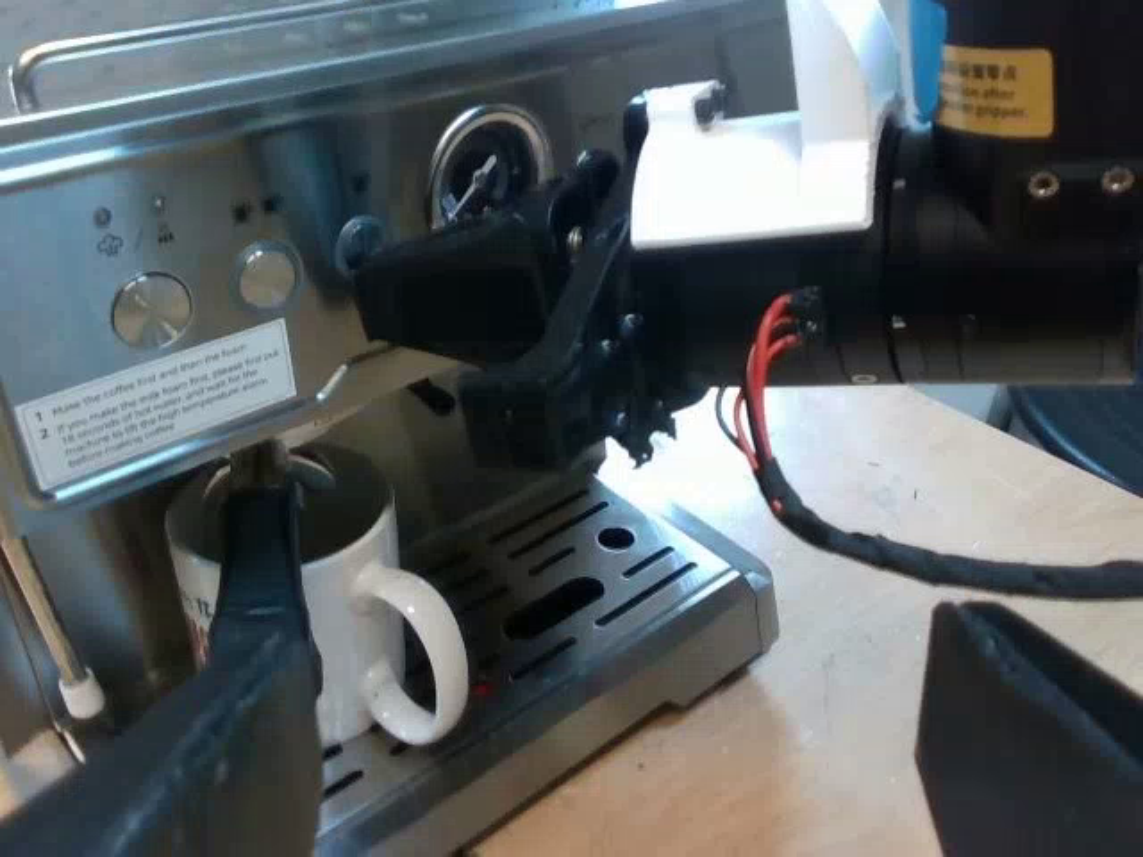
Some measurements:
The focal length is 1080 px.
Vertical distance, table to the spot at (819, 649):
0.000 m.
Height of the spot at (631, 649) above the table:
0.055 m.
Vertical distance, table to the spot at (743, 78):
0.292 m.
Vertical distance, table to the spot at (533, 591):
0.056 m.
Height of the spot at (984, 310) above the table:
0.302 m.
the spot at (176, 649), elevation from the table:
0.074 m.
